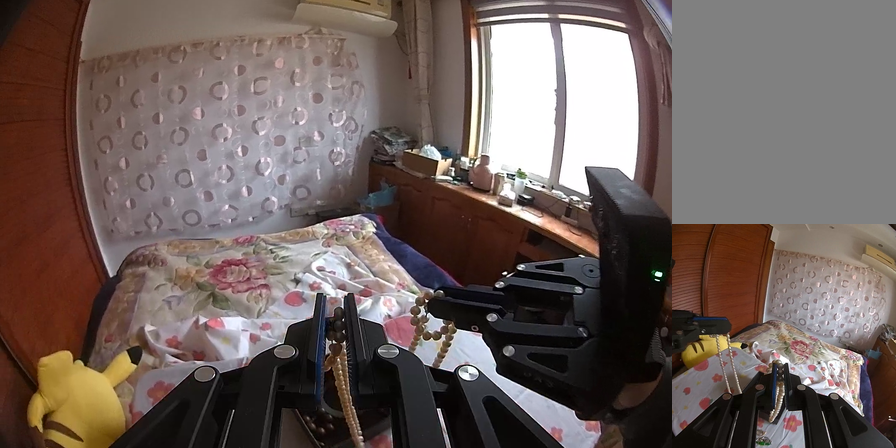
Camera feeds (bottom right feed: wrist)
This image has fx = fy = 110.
From where the picture was taken, the spot at (775, 353) is about 79.0 cm away.
Relative to the camera, the wooden wardrobe located at (720, 275) sits at a depth of 66.9 cm.
From where the picture was taken, the spot at (807, 319) is about 201.3 cm away.
Between the wooden wardrobe located at (720, 275) and the spot at (843, 395), the distance is 129.2 cm.
The distance from the camera to the spot at (707, 349) is 57.5 cm.
